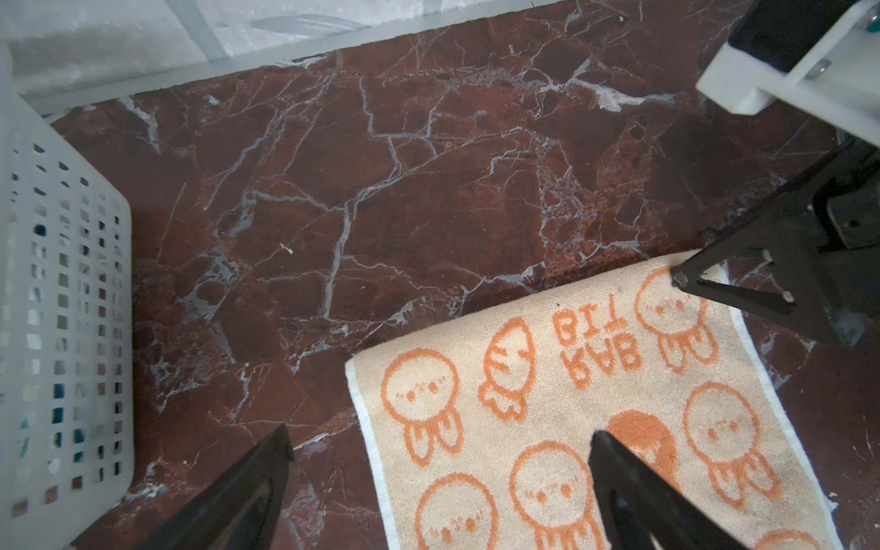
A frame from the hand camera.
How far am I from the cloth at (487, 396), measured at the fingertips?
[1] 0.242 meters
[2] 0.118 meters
2
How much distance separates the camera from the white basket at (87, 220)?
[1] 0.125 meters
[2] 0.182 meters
2
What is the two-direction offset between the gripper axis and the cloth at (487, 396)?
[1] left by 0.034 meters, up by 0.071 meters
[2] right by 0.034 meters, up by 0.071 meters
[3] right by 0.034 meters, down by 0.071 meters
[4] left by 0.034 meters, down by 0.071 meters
3
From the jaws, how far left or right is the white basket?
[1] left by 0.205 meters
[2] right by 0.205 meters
1
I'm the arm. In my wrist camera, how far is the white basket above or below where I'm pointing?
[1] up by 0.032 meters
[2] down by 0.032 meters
1
